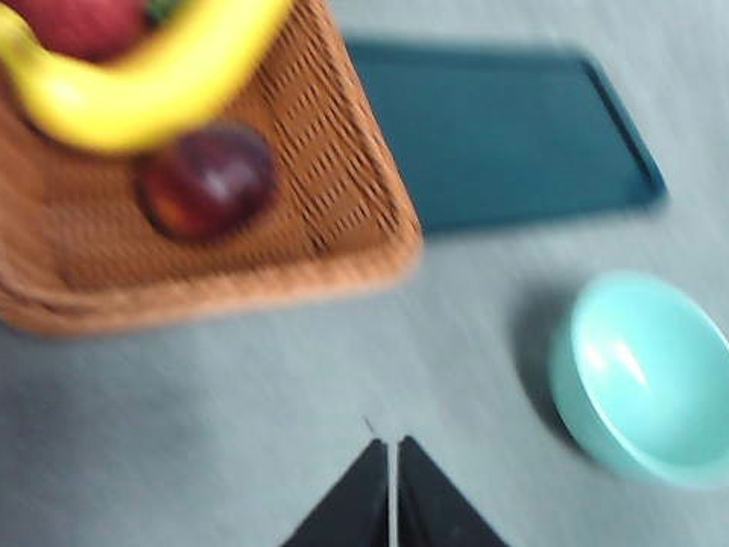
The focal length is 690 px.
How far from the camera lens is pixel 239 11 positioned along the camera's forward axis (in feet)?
1.235

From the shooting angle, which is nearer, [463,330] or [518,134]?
[463,330]

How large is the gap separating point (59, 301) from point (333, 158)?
167mm

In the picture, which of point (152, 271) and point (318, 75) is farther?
point (318, 75)

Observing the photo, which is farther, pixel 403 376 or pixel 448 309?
pixel 448 309

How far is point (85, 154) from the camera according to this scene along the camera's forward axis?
0.359m

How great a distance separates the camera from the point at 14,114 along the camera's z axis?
13.09 inches

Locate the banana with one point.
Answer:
[157,64]

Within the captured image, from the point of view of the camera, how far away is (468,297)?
0.419m

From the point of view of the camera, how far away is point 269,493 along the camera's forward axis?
31.9 cm

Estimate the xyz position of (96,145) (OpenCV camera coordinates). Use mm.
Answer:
(-123, -59, 325)

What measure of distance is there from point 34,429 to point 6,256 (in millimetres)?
78

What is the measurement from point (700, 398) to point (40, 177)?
0.386 m

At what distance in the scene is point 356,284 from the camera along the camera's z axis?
1.054 ft

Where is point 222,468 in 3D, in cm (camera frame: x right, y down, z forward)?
(-6.5, 8.9, 31.7)

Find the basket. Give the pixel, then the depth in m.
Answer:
(354, 186), 0.369 m

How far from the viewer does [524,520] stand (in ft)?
1.184

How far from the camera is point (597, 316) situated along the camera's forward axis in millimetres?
426

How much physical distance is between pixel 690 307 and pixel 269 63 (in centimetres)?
29.6
